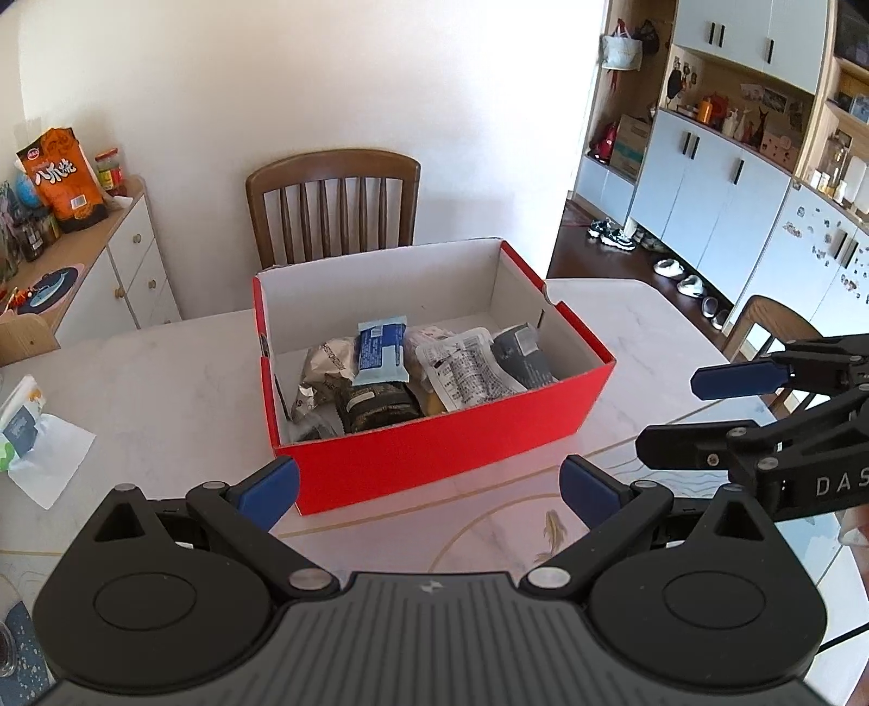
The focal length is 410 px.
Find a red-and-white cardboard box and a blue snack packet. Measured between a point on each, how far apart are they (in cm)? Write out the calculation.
Red-and-white cardboard box: pixel (463, 285), depth ≈ 47.1 cm
Blue snack packet: pixel (378, 346), depth ≈ 38.0 cm
Offset in the image plane ≈ 11.5 cm
Depth offset = 47.1 − 38.0 = 9.1 cm
Distance = √(offset in the image plane² + depth offset²) = √(11.5² + 9.1²) = 14.7 cm
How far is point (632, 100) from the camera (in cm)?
214.3
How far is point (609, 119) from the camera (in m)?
2.325
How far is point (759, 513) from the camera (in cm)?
6.5
